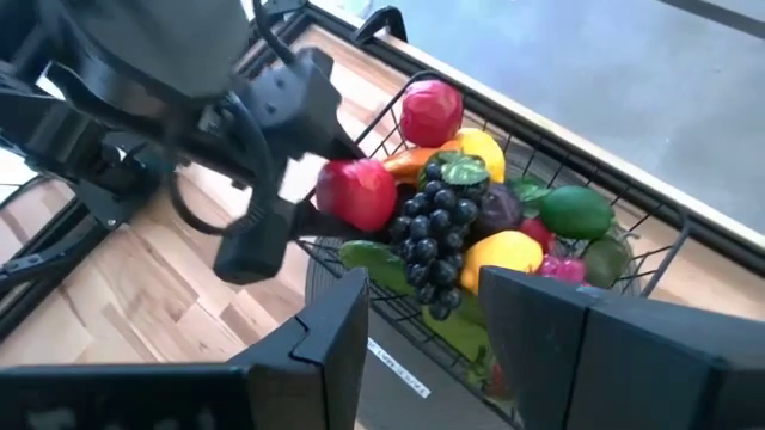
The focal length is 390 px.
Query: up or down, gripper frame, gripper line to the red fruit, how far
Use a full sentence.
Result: According to the wrist camera, the red fruit sits relative to the claw's center line at 2.1 cm up.
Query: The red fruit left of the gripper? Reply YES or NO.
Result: NO
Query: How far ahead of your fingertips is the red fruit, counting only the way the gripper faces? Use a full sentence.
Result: The forward distance from the fingertips along the approach axis to the red fruit is 28.1 cm.
